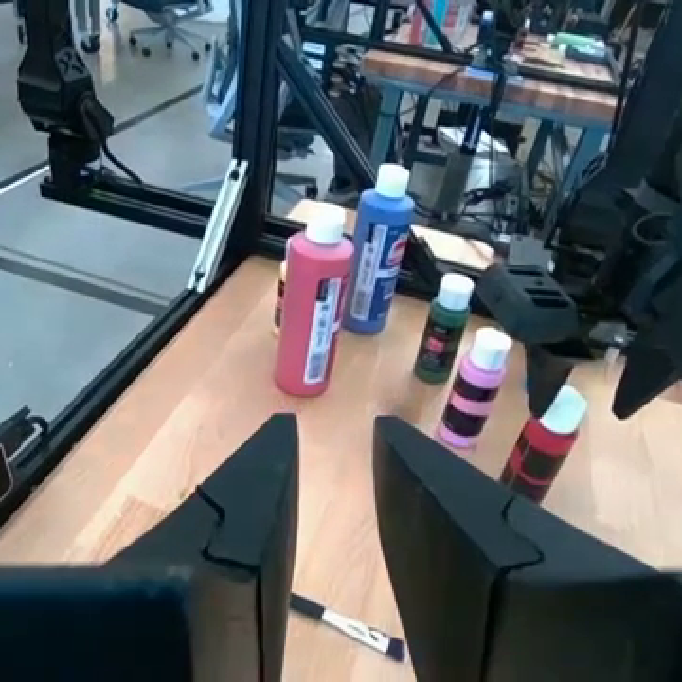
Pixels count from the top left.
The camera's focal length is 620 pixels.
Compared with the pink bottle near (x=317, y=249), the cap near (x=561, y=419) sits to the right in the photo.
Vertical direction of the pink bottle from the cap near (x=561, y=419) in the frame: up
